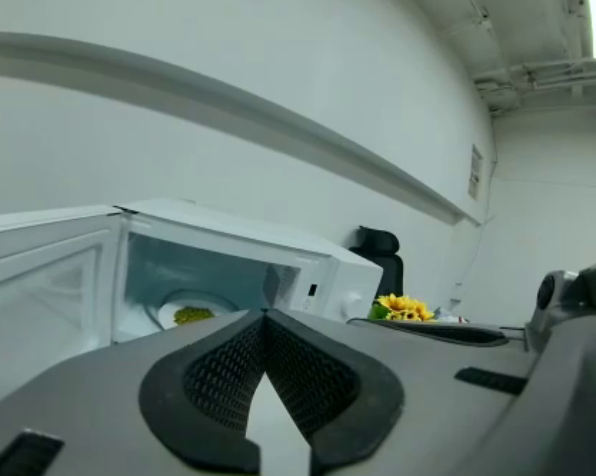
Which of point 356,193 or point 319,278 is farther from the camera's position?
point 356,193

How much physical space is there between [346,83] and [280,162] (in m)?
0.551

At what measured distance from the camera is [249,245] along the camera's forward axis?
0.323 metres

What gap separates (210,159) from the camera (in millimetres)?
864

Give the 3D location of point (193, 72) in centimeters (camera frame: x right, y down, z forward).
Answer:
(-38.5, -63.1, 61.2)

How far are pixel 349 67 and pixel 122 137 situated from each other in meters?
1.173

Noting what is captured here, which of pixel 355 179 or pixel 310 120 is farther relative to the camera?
pixel 355 179

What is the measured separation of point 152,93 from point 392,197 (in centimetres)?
161.1

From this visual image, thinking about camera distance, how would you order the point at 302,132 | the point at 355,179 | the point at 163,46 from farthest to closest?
the point at 355,179, the point at 302,132, the point at 163,46

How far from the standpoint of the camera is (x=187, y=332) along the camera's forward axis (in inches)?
3.33

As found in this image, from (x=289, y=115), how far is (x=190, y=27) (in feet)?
1.879

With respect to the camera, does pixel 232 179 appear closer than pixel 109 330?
No

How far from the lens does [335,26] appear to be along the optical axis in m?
0.835

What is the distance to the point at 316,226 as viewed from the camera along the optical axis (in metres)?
1.247

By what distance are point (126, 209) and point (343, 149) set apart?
3.899ft

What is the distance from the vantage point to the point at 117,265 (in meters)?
0.258

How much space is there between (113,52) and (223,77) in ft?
1.523

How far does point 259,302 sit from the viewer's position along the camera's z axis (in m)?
0.540

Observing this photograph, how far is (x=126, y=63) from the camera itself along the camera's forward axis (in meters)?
0.525

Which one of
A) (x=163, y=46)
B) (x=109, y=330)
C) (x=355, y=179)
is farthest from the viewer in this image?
(x=355, y=179)

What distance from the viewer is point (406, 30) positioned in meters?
1.119

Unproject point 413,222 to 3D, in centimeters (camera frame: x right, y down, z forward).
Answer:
(97.7, -11.1, 175.6)

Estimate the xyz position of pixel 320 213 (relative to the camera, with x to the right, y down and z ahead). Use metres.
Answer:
(0.133, -0.137, 1.241)
